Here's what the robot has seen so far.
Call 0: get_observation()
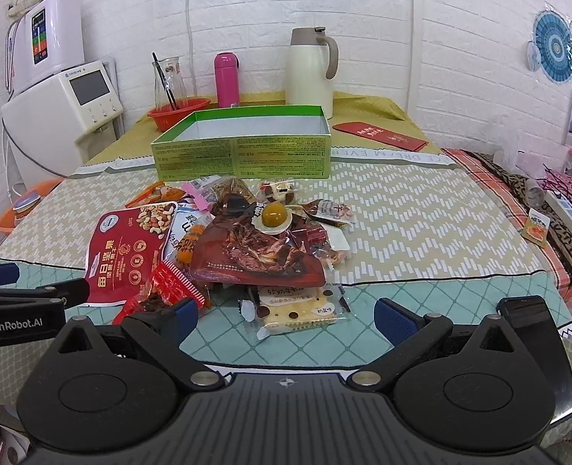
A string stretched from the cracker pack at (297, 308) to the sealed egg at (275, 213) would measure 9.4 centimetres.
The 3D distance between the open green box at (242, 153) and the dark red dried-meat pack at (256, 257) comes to 21.6 centimetres.
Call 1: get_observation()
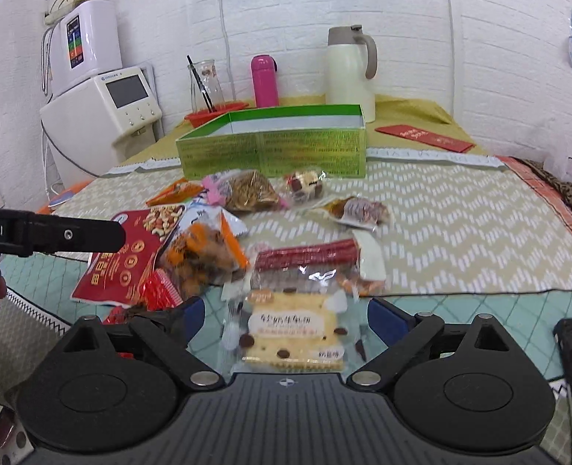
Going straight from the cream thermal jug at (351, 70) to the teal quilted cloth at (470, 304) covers 59.9 centimetres.
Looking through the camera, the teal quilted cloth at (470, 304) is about 16.5 centimetres away.
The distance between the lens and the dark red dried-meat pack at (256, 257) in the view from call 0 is 22.6 centimetres.
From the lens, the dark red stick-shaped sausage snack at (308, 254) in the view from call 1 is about 20.4 centimetres away.
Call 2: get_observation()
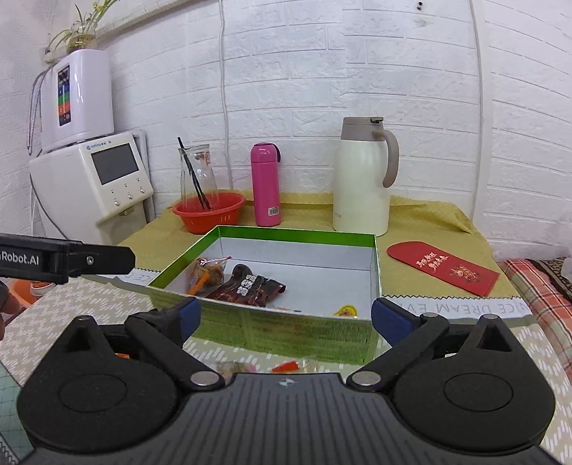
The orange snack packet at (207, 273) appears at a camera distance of 38.6 centimetres.
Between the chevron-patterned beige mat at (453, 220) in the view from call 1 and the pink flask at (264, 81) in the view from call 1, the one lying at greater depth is the pink flask.
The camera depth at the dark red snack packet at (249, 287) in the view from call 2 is 39.4 centimetres.
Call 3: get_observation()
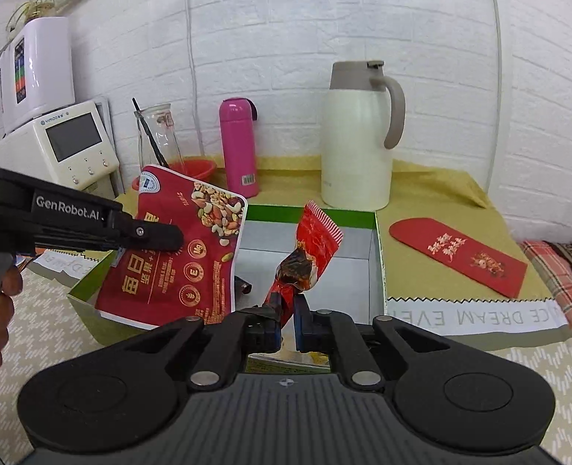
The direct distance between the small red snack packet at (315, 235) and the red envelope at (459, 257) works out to 29.2 centimetres.
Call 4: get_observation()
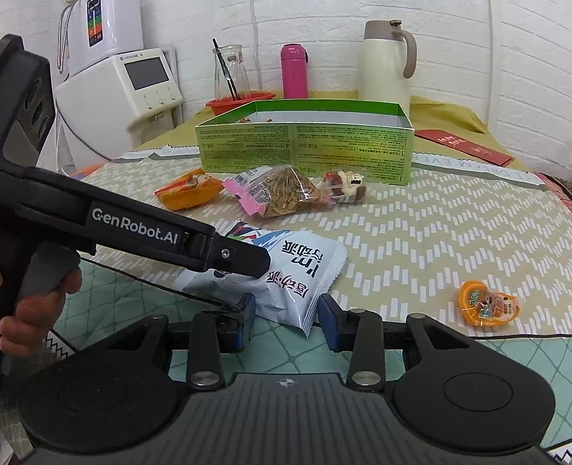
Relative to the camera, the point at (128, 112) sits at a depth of 62.8 centimetres.
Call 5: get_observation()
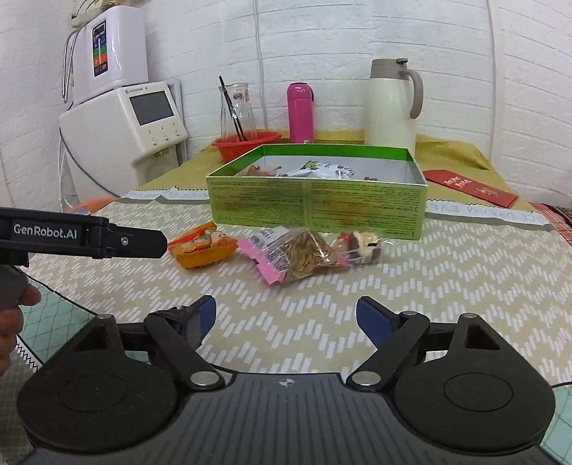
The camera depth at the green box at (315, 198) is 32.0 centimetres.
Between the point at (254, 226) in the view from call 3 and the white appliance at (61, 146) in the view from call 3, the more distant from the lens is the white appliance at (61, 146) in the view from call 3.
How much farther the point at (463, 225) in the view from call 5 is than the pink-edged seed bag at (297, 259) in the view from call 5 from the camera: 7.6 centimetres.
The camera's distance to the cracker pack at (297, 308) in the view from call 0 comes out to 21.1 centimetres.
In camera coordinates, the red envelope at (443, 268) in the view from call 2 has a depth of 43.7 centimetres.
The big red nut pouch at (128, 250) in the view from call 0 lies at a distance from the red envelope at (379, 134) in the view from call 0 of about 56.1 centimetres.
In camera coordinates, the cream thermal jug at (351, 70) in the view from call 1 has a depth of 56.9 centimetres.
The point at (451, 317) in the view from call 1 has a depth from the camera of 16.0 centimetres.
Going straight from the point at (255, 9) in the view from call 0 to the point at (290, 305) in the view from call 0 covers 80.4 centimetres.
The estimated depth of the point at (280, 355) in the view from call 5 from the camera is 18.7 centimetres.
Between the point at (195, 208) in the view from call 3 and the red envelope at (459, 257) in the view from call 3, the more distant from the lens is the red envelope at (459, 257) in the view from call 3.
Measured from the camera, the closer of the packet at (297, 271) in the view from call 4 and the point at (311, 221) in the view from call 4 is the packet at (297, 271) in the view from call 4.
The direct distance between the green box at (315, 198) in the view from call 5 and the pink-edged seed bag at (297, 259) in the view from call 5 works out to 9.7 centimetres.
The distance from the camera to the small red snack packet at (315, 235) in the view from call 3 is 14.6 centimetres.
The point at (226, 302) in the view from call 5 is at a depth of 24.1 centimetres.
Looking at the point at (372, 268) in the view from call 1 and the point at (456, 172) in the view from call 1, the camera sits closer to the point at (372, 268) in the view from call 1.
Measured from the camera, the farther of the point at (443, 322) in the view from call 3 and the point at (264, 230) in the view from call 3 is the point at (264, 230) in the view from call 3.
